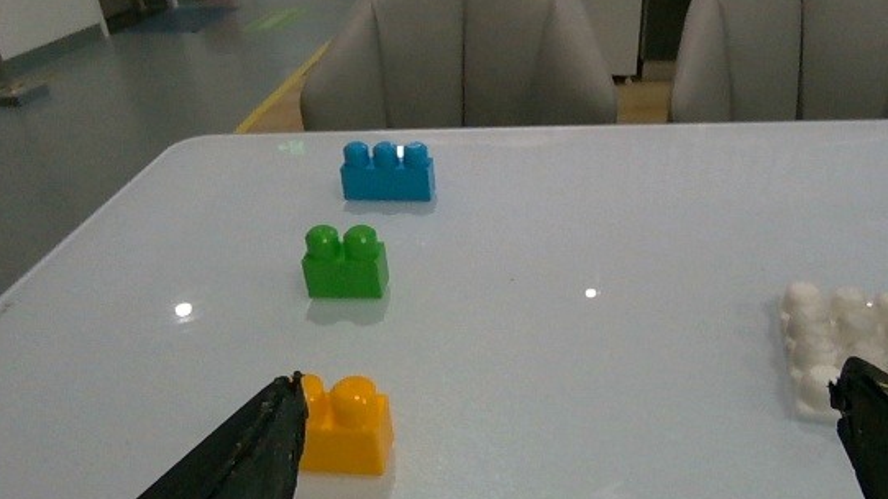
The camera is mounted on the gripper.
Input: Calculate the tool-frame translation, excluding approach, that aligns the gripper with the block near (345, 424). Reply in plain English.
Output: The in-plane displacement from the gripper axis to the block near (345, 424) amounts to 3.7 in left and 8.5 in down.
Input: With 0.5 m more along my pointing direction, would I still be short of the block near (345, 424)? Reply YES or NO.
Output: NO
